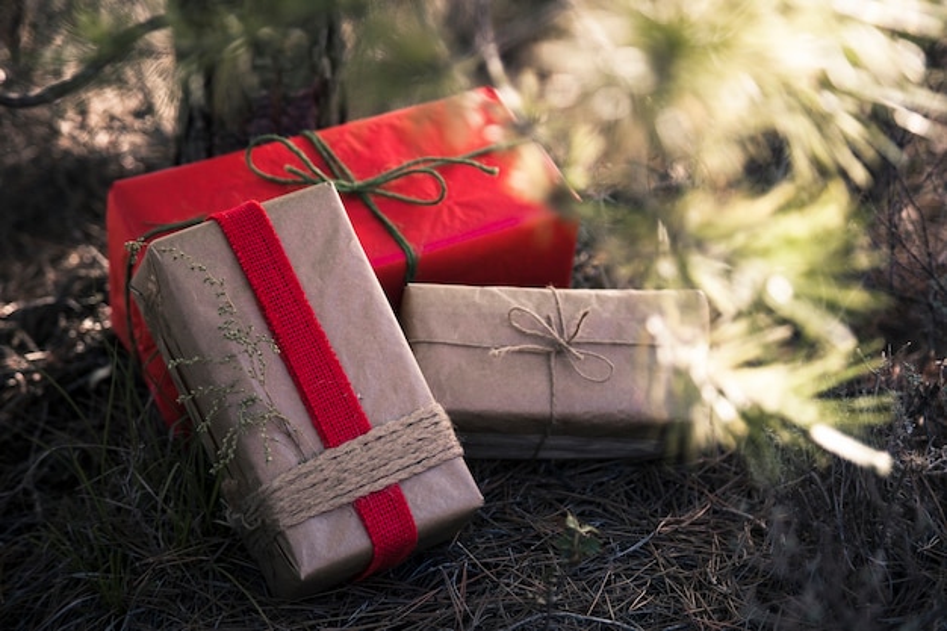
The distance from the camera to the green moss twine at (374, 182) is 100 centimetres.
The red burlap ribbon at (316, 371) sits 88 centimetres from the camera.
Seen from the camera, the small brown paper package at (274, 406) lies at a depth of 87 centimetres.
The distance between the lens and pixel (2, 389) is 105 centimetres.
